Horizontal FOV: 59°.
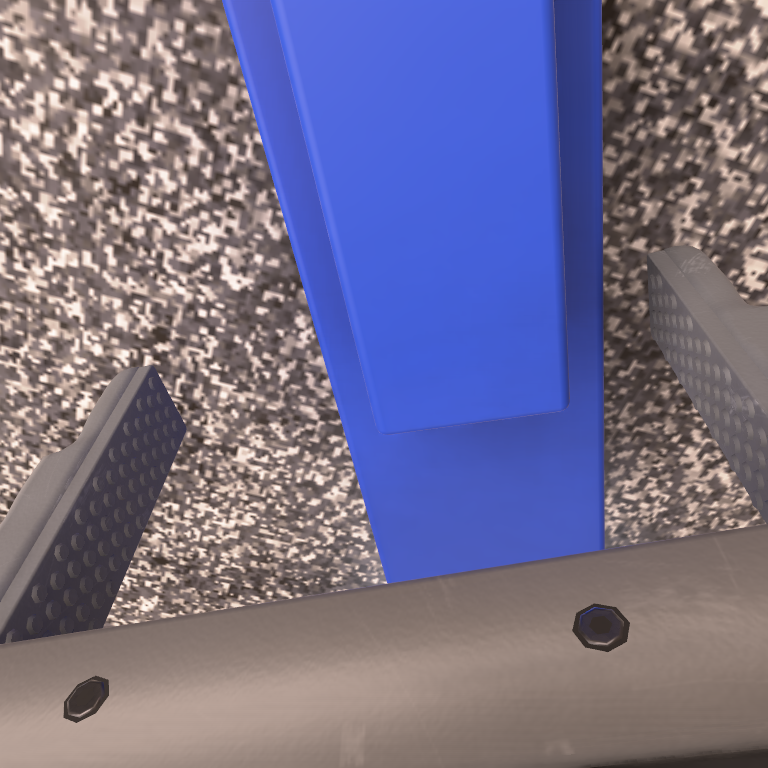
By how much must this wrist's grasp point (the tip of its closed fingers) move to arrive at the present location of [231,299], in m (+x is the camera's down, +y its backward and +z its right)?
(-0.015, -0.035, -0.045)

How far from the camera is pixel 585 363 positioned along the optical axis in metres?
0.146

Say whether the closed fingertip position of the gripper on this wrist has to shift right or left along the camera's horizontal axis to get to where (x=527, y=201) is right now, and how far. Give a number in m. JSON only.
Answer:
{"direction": "right", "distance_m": 0.018}

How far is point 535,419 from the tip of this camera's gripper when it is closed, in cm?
3.6

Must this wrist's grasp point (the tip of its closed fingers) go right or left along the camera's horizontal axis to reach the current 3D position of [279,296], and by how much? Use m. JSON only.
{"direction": "left", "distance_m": 0.032}

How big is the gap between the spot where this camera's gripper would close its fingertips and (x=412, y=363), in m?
0.041

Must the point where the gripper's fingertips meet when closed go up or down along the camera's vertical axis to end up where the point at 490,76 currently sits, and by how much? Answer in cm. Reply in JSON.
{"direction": "up", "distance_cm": 3.2}

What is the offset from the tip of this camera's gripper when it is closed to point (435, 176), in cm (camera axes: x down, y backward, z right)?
(-2.1, 5.8, 0.5)

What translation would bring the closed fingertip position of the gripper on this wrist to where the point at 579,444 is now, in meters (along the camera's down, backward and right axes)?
(0.022, -0.004, 0.043)

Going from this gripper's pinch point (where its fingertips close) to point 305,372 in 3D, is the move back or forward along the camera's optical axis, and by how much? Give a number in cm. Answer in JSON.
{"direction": "forward", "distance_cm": 4.8}

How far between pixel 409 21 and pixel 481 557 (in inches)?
5.32

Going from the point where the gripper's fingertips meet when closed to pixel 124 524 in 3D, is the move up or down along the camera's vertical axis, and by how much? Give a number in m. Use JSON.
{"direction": "down", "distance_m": 0.036}

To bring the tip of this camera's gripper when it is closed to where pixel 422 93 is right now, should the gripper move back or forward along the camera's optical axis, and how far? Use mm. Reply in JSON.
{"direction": "back", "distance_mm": 65}

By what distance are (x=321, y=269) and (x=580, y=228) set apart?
0.050 metres

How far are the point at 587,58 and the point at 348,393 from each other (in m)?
0.080

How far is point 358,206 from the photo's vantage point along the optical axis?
0.324 ft

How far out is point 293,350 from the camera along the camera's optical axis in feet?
0.650

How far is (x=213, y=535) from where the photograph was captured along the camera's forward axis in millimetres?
243

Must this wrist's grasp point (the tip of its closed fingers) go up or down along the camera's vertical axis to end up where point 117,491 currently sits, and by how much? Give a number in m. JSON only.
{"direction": "down", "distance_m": 0.029}

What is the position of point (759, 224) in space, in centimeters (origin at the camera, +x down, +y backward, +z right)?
(-4.1, -17.4, 9.6)
